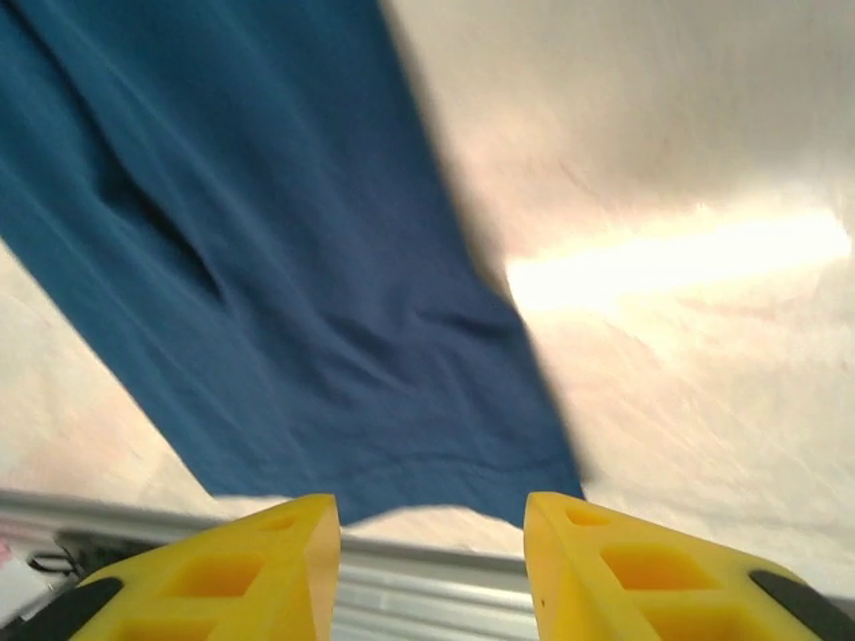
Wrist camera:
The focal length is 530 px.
How far left/right must the TCP travel to sit in line with the navy cloth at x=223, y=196? Use a full sentence.
Answer: The left/right displacement of the navy cloth relative to the tool tip is 6.6 cm to the left.
what depth is the navy cloth at
Use a full sentence.
Answer: In camera coordinates, the navy cloth has a depth of 17.1 cm.
Along the gripper frame's vertical axis, how far is the navy cloth from where the gripper points? Use a full sentence.
Answer: Viewed through the wrist-mounted camera, the navy cloth is displaced vertically from the gripper's boresight by 3.4 cm up.
